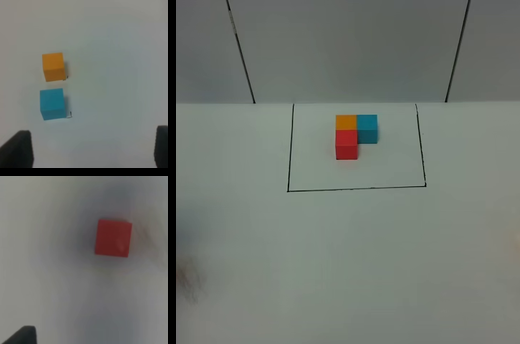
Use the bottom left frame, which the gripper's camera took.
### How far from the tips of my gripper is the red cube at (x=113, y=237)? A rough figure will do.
Close to 8 in.

